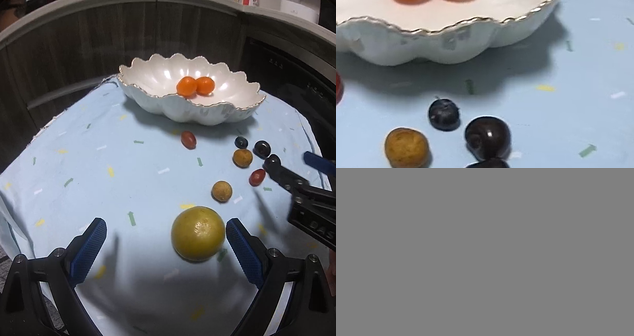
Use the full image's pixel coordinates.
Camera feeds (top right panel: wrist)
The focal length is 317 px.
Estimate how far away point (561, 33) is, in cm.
29.6
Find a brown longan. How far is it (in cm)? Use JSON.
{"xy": [405, 149], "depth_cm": 17.3}
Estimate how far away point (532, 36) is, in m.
0.290
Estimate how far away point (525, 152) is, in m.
0.196
